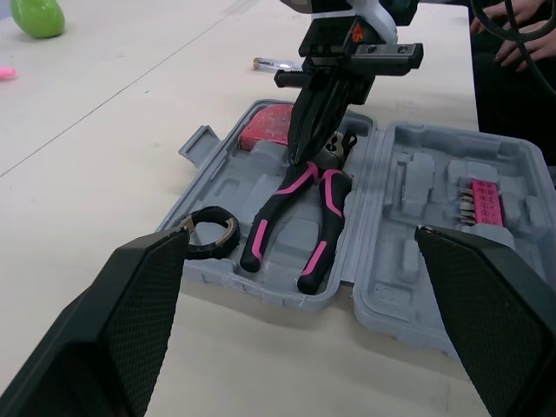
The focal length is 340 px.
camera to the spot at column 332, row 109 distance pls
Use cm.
~23.5 cm
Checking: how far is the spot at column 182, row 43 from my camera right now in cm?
~50.7 cm
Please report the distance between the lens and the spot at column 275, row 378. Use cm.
~17.4 cm
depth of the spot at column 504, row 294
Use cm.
~6.3 cm
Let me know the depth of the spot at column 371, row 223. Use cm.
~22.3 cm
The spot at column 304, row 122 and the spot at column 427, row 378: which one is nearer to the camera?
The spot at column 427, row 378
